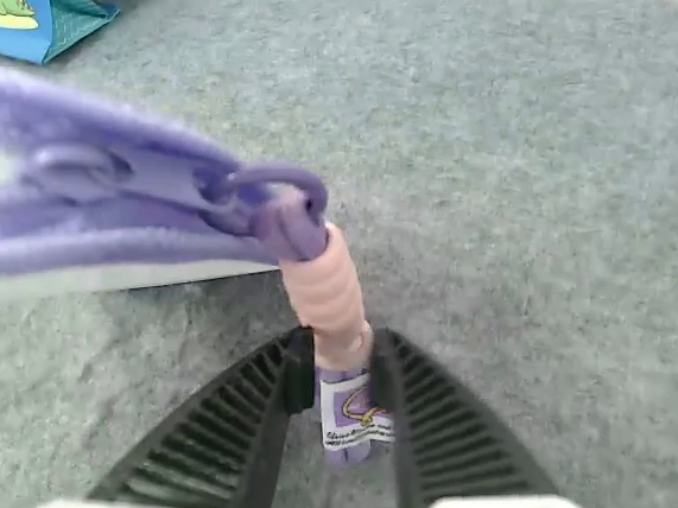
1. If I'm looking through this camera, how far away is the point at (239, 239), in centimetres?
about 10 centimetres
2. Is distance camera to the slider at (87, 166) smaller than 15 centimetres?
yes
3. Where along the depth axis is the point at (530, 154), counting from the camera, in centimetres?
about 27 centimetres
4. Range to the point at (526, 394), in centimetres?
about 20 centimetres
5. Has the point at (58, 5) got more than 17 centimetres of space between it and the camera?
yes
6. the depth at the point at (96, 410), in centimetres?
about 23 centimetres
